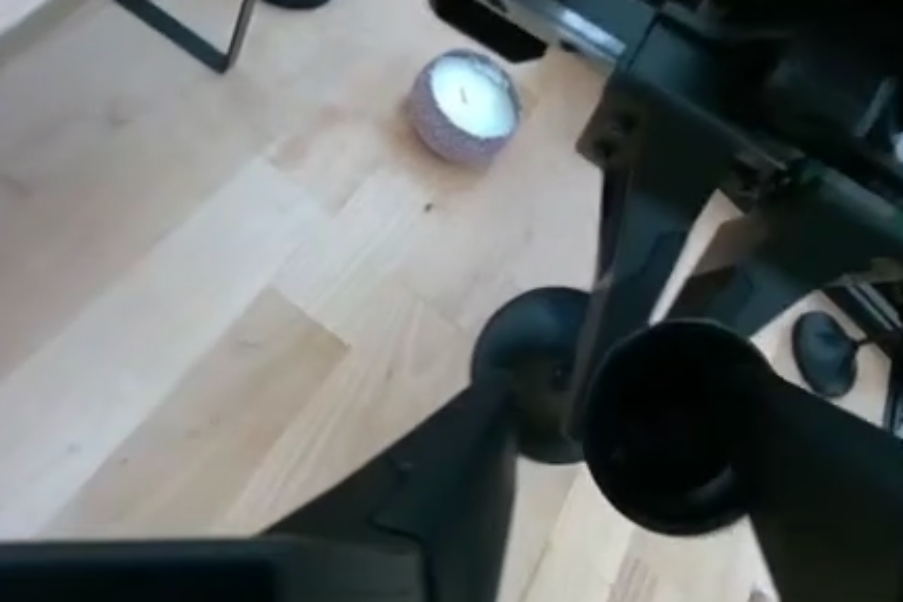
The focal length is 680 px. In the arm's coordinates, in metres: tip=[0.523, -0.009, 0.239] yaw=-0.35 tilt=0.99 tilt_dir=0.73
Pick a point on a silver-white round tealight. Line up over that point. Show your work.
Silver-white round tealight: pixel (466, 105)
Spot straight below the gripper: (617, 387)
Error right in the picture ≈ 0.056 m, after correcting for the viewing angle (in raw pixels, the point is left of the landing spot)
Error up in the picture ≈ 0.219 m
Picture right, in the arm's axes = (cos(yaw), sin(yaw)) = (cos(-0.35), sin(-0.35)) = (0.939, -0.343)
Picture up, in the arm's axes = (-sin(yaw), cos(yaw)) = (0.343, 0.939)
Move = error right × picture right + error up × picture up = 0.056 × (0.939, -0.343) + 0.219 × (0.343, 0.939) = (0.128, 0.186) m
New position = tip + move = (0.523, -0.009) + (0.128, 0.186) = (0.651, 0.177) m
Distance to move = √(0.128² + 0.186²) = 0.226 m
Lined up already (within 0.02 m)? 0.226 ≥ 0.02, so no
